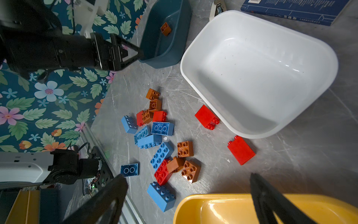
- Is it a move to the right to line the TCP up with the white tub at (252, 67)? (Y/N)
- Y.
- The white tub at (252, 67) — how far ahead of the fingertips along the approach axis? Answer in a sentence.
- Only counting the approach direction, the white tub at (252, 67) is forward of the fingertip plane by 213 millimetres.
